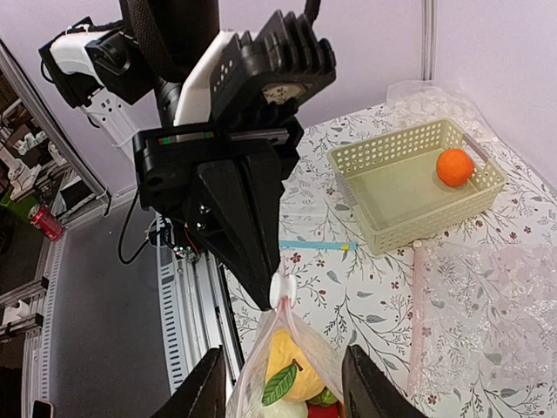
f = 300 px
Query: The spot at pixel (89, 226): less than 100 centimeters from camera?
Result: yes
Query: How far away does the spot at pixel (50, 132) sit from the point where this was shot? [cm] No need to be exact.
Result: 55 centimeters
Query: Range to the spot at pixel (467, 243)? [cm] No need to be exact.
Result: 45 centimeters
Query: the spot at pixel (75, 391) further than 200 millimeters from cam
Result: yes
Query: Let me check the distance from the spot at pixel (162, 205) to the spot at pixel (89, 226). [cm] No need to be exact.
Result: 71 centimeters
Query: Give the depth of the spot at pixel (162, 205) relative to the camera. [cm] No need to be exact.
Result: 17 centimeters
